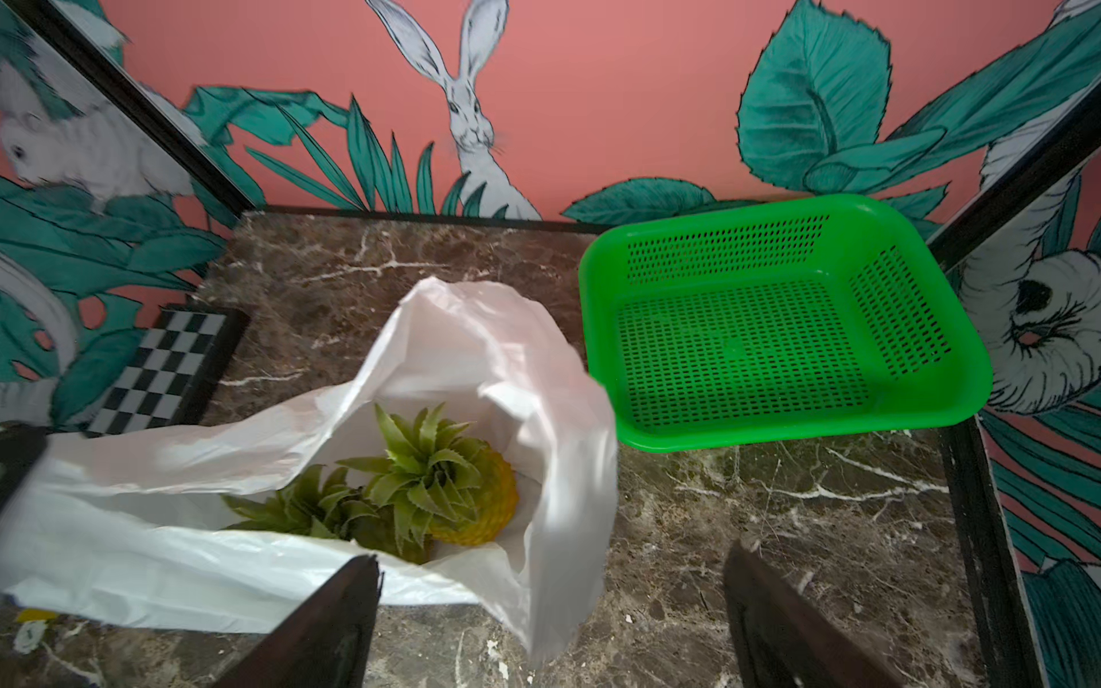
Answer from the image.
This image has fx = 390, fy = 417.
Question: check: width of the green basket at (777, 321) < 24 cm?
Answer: Nope.

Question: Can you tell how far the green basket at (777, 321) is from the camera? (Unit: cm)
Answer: 51.3

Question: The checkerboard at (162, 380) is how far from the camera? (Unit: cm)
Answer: 57.0

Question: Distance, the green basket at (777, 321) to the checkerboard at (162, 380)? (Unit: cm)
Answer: 88.2

